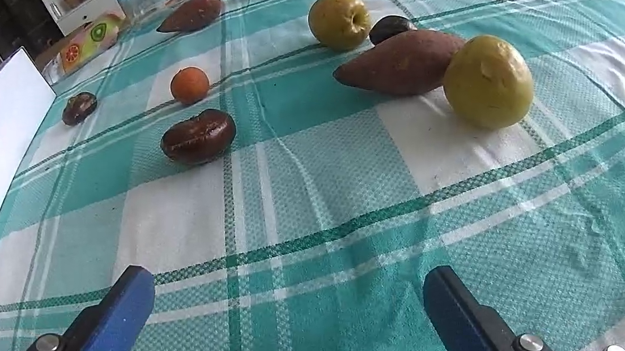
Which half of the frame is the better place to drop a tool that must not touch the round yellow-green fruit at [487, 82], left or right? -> left
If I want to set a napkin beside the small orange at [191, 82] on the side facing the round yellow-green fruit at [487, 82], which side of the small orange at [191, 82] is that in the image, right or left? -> right
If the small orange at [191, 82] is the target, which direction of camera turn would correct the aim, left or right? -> left
